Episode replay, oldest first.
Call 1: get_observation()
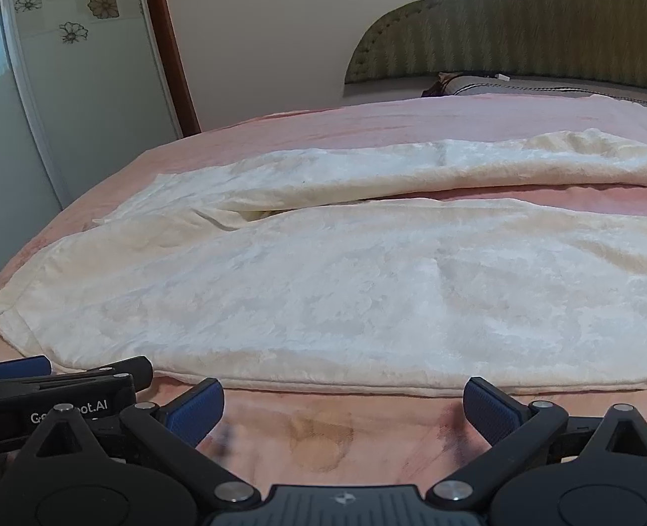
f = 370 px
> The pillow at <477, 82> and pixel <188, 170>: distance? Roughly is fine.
101 centimeters
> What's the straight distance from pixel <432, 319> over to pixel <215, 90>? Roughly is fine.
176 centimeters
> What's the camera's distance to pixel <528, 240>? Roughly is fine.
26 centimeters
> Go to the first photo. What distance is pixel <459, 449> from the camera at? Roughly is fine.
14 centimeters
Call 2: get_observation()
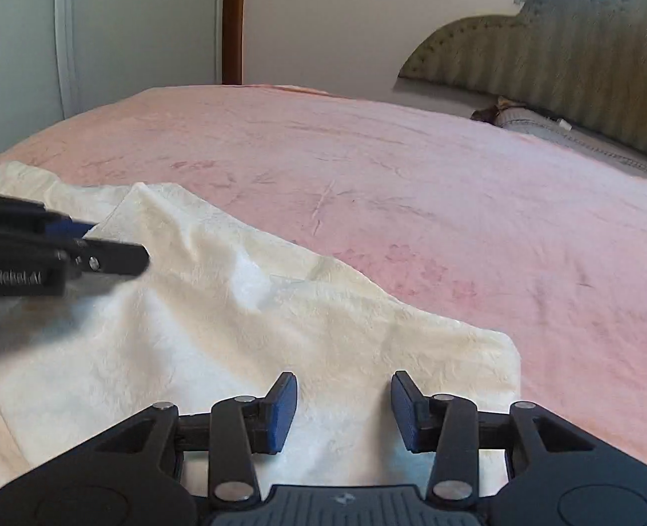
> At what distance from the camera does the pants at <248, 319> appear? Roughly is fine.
16 centimeters
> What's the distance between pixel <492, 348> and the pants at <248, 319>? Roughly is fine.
11 centimeters
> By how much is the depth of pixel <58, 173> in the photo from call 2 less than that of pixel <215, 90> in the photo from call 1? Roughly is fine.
123 centimeters
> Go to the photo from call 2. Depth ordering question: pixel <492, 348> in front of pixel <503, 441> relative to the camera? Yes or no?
no
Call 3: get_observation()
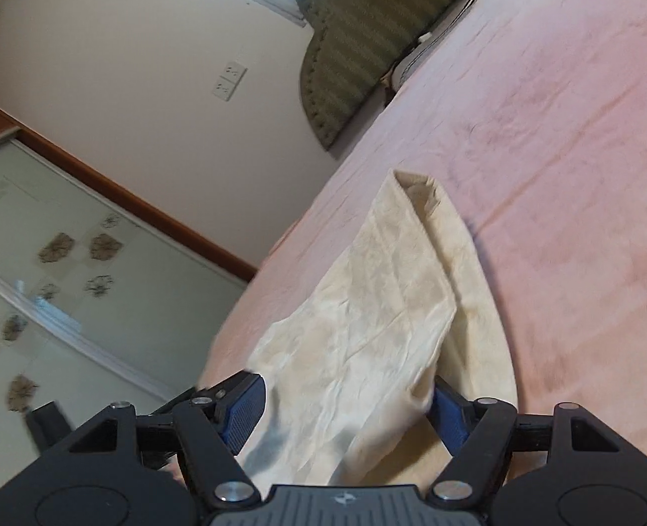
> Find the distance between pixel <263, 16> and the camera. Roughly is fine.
135 centimeters
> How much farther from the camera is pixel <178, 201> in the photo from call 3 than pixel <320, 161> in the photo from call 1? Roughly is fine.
136 centimeters
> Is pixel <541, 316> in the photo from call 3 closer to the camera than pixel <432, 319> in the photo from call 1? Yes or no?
yes
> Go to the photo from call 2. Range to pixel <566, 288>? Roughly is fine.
24 centimeters
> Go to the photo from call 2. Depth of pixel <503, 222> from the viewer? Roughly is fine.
32 centimeters
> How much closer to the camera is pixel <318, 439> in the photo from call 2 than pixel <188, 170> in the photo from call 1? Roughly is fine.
48 centimeters
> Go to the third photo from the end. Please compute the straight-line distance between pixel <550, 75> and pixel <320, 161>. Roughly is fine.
140 centimeters
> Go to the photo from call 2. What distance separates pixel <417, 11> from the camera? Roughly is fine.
115 centimeters
